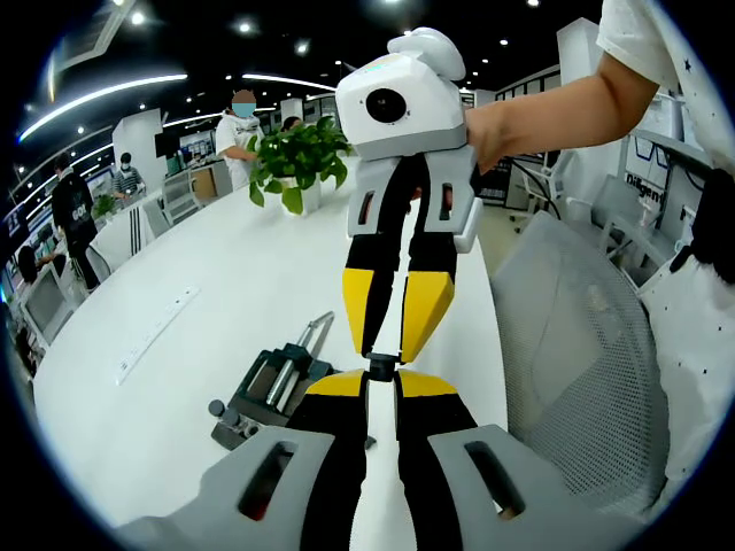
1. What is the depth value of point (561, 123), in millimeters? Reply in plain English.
147 mm or so.
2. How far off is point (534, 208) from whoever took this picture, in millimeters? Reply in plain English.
Around 2341 mm.
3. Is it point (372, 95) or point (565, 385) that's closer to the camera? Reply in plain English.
Should be point (372, 95).
